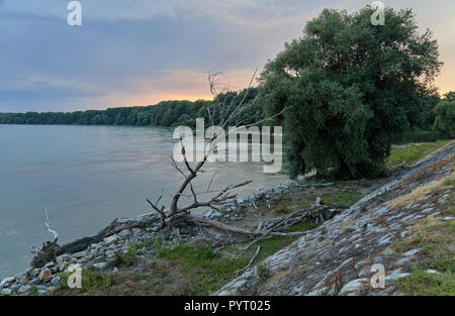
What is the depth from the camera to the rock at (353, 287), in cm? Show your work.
Opposite edges: (338, 294), (368, 279)
Real span across the line of sight ≈ 37.1 cm
Apparent span = √((368 − 338)² + (294 − 279)²) = 34 px
Focal length ≈ 280 px
Distance = focal length × real span ÷ apparent span = 280 × 37.1 ÷ 34 = 305.5 cm
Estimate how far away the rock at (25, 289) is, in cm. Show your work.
Opposite edges: (18, 289), (31, 289)
Real span across the line of sight ≈ 27.9 cm
Apparent span = 31 − 18 = 13 px
Distance = focal length × real span ÷ apparent span = 280 × 27.9 ÷ 13 = 600.9 cm
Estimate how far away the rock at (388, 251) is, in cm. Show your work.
Opposite edges: (381, 251), (394, 251)
Real span across the line of sight ≈ 16.9 cm
Apparent span = 394 − 381 = 13 px
Distance = focal length × real span ÷ apparent span = 280 × 16.9 ÷ 13 = 364.0 cm
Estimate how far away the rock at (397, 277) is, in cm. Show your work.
Opposite edges: (386, 281), (409, 273)
Real span across the line of sight ≈ 26.1 cm
Apparent span = √((409 − 386)² + (281 − 273)²) = 24 px
Distance = focal length × real span ÷ apparent span = 280 × 26.1 ÷ 24 = 304.5 cm
